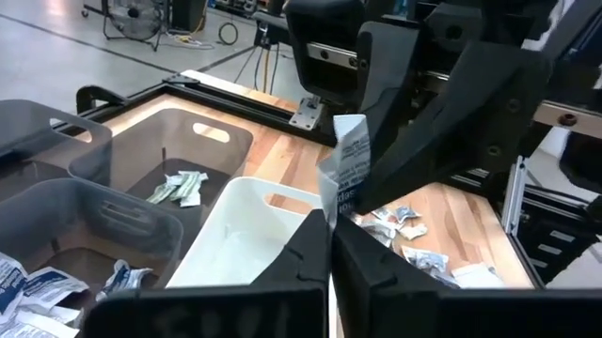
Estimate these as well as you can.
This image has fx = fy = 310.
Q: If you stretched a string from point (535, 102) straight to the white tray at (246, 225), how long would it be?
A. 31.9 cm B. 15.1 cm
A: A. 31.9 cm
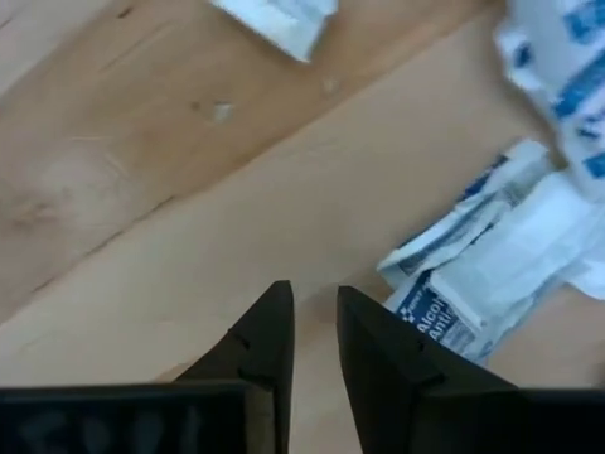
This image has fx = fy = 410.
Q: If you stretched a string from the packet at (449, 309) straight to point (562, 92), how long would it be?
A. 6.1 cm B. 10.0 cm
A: A. 6.1 cm
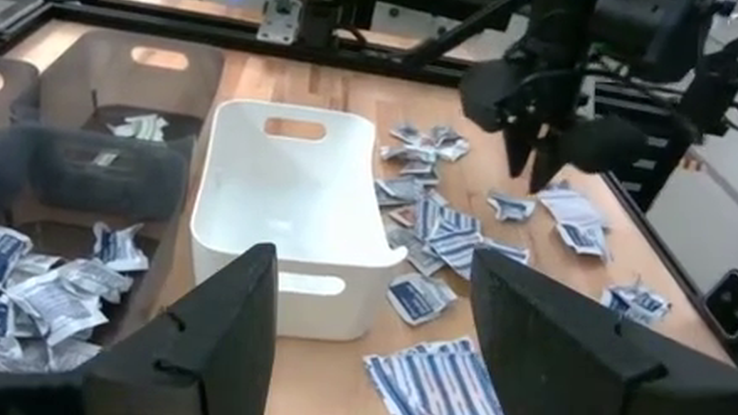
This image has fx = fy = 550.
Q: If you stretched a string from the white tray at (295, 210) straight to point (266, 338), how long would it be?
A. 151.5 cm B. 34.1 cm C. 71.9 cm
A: B. 34.1 cm
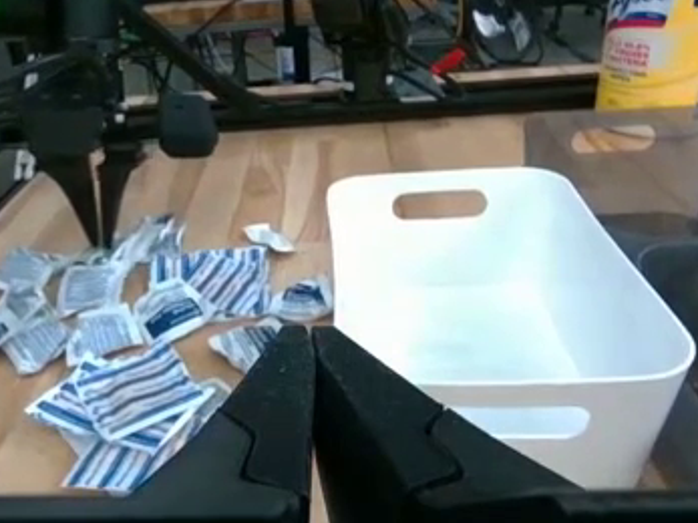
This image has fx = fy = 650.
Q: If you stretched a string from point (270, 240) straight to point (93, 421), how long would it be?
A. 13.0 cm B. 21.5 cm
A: B. 21.5 cm
